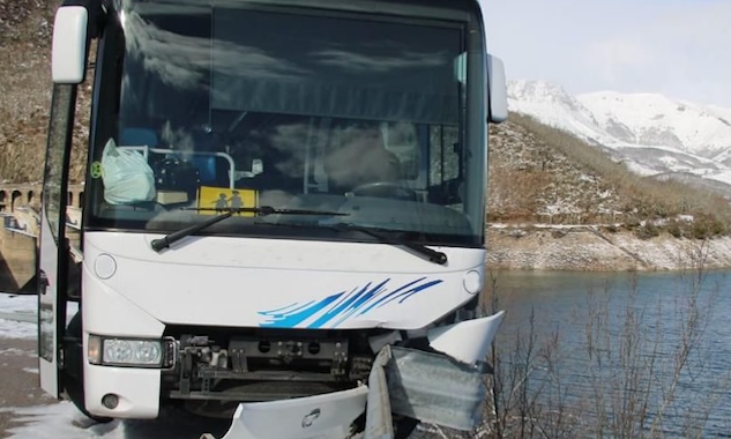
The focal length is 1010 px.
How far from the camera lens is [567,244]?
2858 inches

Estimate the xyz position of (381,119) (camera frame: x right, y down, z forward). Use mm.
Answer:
(114, -685, 6956)

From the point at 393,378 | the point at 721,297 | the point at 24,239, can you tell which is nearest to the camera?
the point at 393,378

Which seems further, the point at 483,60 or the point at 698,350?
the point at 698,350

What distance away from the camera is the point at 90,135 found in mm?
6517

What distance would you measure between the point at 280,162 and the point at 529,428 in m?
10.8

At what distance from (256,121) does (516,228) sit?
69.9m

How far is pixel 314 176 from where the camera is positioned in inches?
266

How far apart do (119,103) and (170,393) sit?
192cm

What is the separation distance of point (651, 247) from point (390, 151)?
69.2 metres

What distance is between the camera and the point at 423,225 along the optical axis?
669 centimetres

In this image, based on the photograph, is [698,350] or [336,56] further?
[698,350]

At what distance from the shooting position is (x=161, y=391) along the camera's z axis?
21.5 ft

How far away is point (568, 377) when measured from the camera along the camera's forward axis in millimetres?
22651

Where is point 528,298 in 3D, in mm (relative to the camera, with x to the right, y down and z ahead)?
(7259, 3517, 44668)

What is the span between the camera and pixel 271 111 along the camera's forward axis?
6865 millimetres

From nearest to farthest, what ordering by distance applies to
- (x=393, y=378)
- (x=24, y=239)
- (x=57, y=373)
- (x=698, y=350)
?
(x=393, y=378), (x=57, y=373), (x=698, y=350), (x=24, y=239)

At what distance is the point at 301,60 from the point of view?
22.9 ft

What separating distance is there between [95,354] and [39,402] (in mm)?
4943

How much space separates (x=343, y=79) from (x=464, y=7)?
101 cm

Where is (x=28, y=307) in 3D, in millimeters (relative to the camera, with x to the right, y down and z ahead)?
(-8392, 2208, 25720)

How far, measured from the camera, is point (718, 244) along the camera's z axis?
71.5 m
